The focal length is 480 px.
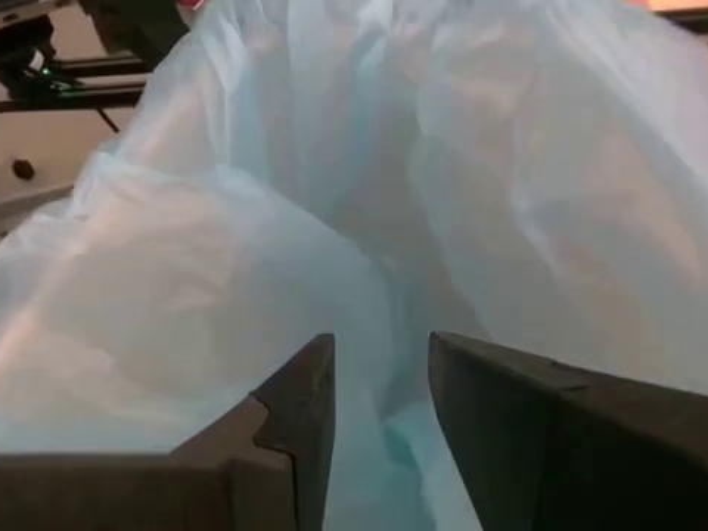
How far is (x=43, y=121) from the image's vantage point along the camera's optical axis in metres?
1.847

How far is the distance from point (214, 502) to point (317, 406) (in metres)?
0.040

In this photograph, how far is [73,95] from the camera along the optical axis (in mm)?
638

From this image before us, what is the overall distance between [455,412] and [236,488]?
51mm

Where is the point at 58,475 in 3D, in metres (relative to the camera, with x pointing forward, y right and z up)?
(0.036, -0.023, -0.016)

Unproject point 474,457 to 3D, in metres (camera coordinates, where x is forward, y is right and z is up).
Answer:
(0.077, 0.019, -0.031)

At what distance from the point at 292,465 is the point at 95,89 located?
0.722 m

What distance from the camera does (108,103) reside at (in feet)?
2.103

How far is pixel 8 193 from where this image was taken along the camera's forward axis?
5.202ft

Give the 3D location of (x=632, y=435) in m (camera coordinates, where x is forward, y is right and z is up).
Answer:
(0.049, 0.028, -0.017)

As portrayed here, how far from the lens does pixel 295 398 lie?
0.074 meters

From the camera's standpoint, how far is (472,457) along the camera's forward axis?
3.02 inches

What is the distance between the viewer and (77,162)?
169.4cm

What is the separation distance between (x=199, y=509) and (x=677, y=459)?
0.137 ft

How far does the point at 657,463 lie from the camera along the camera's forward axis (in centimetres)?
4.5

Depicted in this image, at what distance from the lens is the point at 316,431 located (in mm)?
80
